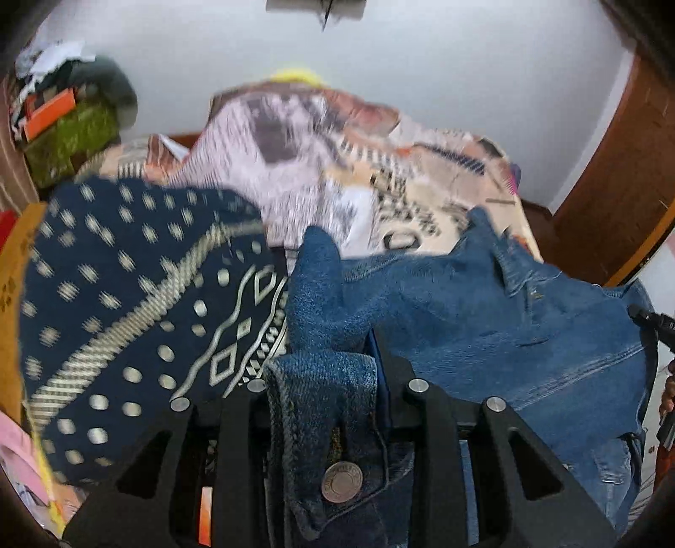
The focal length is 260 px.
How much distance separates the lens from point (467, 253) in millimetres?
224

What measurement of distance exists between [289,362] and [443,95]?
1.39 metres

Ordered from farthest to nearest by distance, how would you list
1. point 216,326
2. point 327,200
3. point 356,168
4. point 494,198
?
point 494,198
point 356,168
point 327,200
point 216,326

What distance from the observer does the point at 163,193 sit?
0.537 ft

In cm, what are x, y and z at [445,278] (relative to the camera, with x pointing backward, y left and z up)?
(-20.9, -9.1, -0.5)

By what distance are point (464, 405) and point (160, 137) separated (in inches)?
31.68

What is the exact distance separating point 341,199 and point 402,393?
0.890 feet

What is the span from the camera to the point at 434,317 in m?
0.19

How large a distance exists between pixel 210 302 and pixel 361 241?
0.18 meters

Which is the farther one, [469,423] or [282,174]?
[282,174]

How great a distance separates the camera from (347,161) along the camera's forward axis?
379 mm

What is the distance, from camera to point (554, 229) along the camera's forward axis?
1.55 m

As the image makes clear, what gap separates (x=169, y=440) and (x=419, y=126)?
0.61 metres

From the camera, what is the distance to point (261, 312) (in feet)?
0.52

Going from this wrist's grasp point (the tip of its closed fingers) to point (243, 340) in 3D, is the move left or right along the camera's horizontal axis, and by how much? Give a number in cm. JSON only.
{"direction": "left", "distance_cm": 5.5}

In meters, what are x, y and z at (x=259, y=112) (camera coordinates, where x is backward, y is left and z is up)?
(-0.344, 0.127, 0.257)

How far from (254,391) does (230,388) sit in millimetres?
60

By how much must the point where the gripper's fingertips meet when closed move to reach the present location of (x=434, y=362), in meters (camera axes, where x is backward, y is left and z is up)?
(-0.035, -0.067, -0.028)

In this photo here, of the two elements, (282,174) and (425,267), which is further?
(282,174)

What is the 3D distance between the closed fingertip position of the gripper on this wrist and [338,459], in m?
0.06

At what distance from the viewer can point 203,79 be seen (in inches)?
31.68

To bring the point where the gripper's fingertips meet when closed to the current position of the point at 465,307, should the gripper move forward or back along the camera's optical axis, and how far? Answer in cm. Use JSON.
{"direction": "forward", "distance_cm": 6.8}

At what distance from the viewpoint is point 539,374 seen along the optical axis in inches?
6.67

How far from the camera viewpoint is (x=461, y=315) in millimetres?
193

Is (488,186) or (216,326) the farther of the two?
(488,186)

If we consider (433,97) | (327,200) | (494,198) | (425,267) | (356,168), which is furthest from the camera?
(433,97)

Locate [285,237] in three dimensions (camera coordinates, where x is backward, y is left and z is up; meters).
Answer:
(-0.306, 0.064, 0.042)
